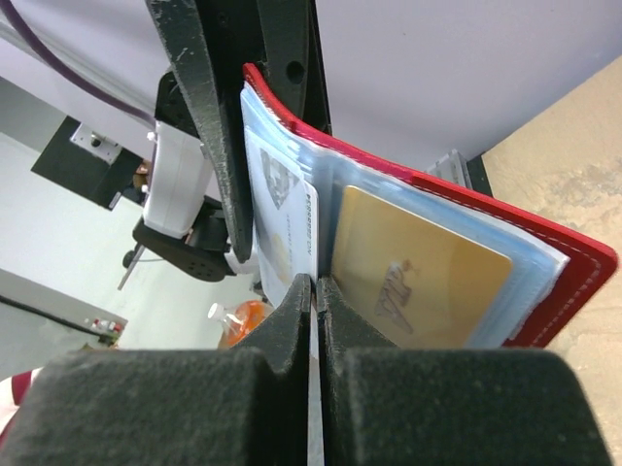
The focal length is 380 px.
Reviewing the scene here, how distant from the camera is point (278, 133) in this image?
0.440 ft

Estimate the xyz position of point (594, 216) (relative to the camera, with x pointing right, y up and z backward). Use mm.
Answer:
(310, 25, -421)

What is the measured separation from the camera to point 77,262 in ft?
8.185

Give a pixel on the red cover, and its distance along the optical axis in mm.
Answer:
(559, 276), 101 mm

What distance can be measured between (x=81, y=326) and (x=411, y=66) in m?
2.750

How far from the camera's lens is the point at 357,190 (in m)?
0.121

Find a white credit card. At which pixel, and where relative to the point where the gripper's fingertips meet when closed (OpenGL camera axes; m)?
[287,209], offset (-0.010, 0.027, 0.003)

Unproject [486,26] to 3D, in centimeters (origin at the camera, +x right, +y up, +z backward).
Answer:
(23.7, 29.7, -52.8)

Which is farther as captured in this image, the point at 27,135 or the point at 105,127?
the point at 27,135

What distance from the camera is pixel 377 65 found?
59.0cm

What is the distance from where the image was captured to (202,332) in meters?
2.745

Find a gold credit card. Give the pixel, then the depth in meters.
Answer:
[419, 267], 0.121 meters

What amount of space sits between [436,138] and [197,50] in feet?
1.897

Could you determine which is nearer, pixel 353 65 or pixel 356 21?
pixel 356 21

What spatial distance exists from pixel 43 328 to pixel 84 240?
0.620 m

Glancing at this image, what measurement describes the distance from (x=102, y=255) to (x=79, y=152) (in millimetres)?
1776

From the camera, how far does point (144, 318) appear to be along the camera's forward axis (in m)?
2.581

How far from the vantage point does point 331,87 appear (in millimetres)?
629

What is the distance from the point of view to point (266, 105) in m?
0.141

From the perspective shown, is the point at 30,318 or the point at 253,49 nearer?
the point at 253,49
